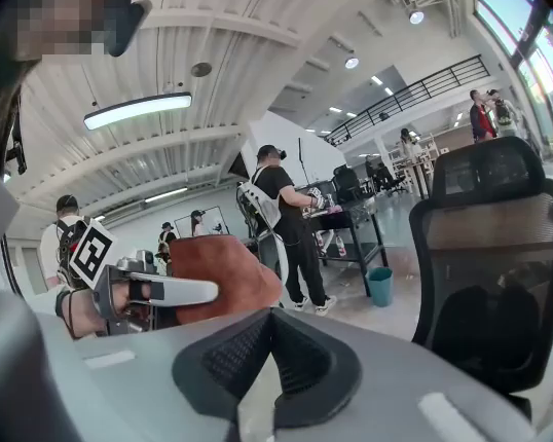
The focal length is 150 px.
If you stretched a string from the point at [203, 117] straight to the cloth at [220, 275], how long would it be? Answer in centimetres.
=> 301.8 cm
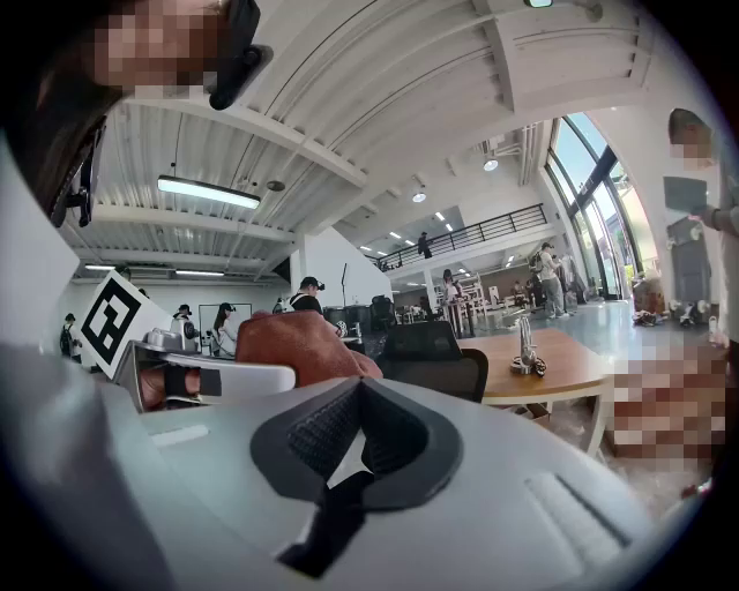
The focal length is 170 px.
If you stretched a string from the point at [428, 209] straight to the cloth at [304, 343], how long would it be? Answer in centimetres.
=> 755.4 cm
